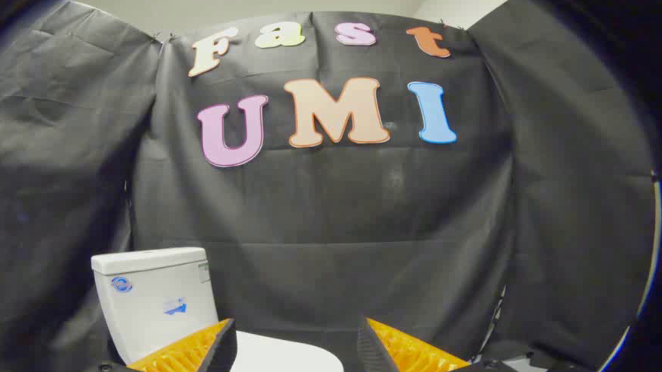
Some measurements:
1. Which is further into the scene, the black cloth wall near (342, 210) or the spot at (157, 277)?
The black cloth wall near (342, 210)
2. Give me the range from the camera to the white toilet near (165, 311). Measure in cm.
About 44.1 cm
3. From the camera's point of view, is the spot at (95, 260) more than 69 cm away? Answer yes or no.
No
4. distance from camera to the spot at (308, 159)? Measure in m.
About 0.846 m
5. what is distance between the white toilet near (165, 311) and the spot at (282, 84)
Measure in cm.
About 93.7 cm
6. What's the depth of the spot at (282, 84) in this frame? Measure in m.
About 0.871 m
